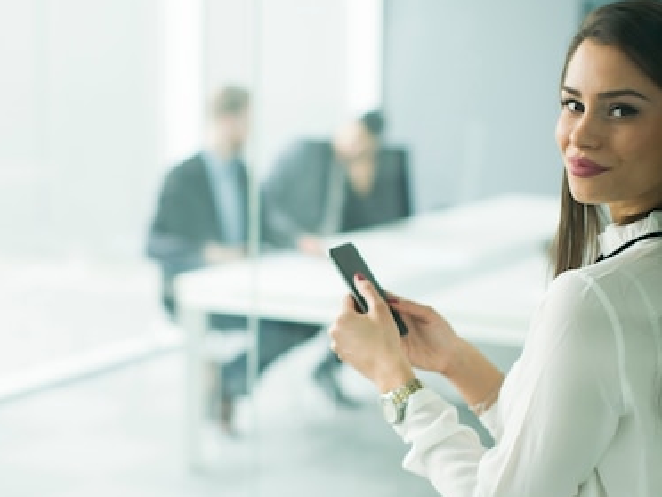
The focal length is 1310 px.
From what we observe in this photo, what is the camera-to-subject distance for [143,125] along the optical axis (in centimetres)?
443

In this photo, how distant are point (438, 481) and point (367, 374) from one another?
15 centimetres

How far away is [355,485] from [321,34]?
1229 mm

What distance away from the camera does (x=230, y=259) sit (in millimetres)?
3965

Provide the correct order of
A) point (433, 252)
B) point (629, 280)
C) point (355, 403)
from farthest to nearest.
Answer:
point (355, 403) > point (433, 252) > point (629, 280)

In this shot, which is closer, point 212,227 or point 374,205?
point 374,205

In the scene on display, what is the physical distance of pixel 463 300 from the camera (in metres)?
2.38

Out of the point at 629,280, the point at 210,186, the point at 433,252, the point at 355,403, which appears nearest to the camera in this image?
the point at 629,280

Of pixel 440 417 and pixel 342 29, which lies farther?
pixel 342 29

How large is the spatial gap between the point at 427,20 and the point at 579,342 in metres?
2.11

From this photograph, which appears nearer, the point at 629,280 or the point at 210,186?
the point at 629,280

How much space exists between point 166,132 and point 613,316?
3.29m

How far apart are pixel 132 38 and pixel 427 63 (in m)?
1.49

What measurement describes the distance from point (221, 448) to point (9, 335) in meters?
0.78

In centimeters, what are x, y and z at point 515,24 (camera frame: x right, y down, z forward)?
(42, -51, 303)

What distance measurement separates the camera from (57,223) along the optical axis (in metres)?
4.38

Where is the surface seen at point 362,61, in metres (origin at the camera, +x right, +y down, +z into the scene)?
(0.08, -0.49, 3.49)

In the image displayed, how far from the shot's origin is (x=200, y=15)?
14.1 feet

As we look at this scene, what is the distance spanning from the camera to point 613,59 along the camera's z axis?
1296 millimetres

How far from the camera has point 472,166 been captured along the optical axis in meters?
3.26

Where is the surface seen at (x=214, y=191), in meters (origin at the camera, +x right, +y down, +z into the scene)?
(-0.35, -0.17, 3.93)

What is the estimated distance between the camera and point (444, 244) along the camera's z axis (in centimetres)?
301

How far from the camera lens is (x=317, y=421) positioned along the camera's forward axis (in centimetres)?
353
